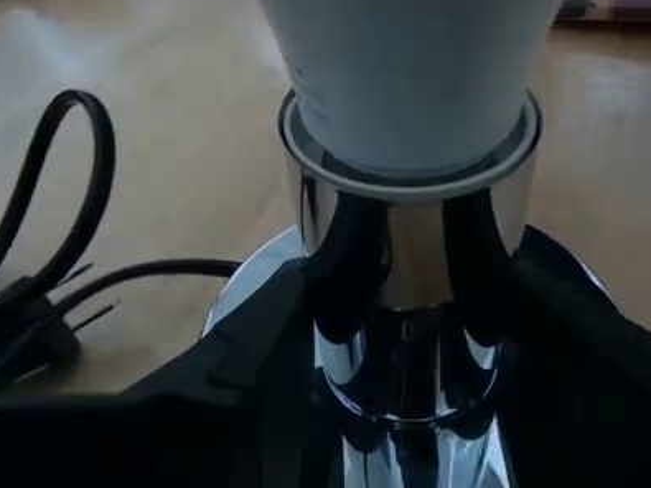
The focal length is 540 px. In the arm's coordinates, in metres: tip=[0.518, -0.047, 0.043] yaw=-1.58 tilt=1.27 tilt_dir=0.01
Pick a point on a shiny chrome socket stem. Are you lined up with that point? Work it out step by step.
Shiny chrome socket stem: pixel (411, 239)
Where the gripper would land if lowered straight down: (415, 393)
Offset right in the picture ~ -0.001 m
Offset up in the picture ~ -0.017 m (measured in the arm's xy plane; from this camera angle, the point appears above the landing spot)
Picture right, in the arm's axes = (cos(yaw), sin(yaw)) = (cos(-1.58), sin(-1.58)) = (-0.009, -1.000)
Picture up, in the arm's axes = (-sin(yaw), cos(yaw)) = (1.000, -0.009)
Move = offset right * picture right + offset up * picture up = -0.001 * (-0.009, -1.000) + (-0.017) * (1.000, -0.009) = (-0.017, 0.001) m
New position = tip + move = (0.518, -0.047) + (-0.017, 0.001) = (0.501, -0.046) m
Length of the move = sqrt((-0.017)**2 + 0.001**2) = 0.017 m
Lined up (within 0.02 m)? 0.017 < 0.02, so yes
